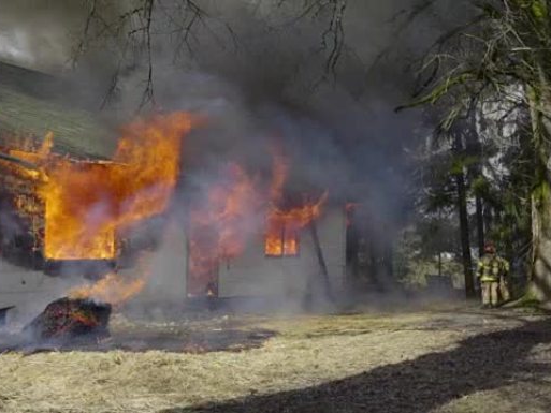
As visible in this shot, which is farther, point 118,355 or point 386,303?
point 386,303

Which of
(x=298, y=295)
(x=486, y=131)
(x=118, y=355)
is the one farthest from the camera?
(x=486, y=131)

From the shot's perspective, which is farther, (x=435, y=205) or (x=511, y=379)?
(x=435, y=205)

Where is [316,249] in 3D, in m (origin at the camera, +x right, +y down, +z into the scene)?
(1.06, 1.11, 16.89)

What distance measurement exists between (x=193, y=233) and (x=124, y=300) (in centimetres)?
241

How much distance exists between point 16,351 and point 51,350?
14.6 inches

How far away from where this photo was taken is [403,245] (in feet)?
104

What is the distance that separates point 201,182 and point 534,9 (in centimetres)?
722

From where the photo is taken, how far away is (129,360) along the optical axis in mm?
6751

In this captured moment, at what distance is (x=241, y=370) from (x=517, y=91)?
31.6 feet

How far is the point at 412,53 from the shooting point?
1635 cm

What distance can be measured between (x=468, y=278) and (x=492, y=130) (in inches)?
174

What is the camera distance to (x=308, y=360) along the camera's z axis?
277 inches

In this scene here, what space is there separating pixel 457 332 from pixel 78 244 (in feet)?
21.6

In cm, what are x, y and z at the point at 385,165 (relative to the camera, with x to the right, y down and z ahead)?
(334, -124, 1978)

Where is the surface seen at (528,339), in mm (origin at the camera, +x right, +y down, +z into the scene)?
(3317, 1743, 8417)

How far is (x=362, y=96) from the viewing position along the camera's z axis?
704 inches

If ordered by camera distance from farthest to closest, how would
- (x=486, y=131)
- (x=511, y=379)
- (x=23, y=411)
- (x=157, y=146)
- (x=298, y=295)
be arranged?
(x=486, y=131) → (x=298, y=295) → (x=157, y=146) → (x=511, y=379) → (x=23, y=411)

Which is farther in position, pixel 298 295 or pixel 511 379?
pixel 298 295

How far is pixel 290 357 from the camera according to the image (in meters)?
7.22

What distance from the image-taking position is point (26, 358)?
23.0ft

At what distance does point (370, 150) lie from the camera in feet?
61.9

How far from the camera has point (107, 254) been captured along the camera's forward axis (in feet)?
39.6
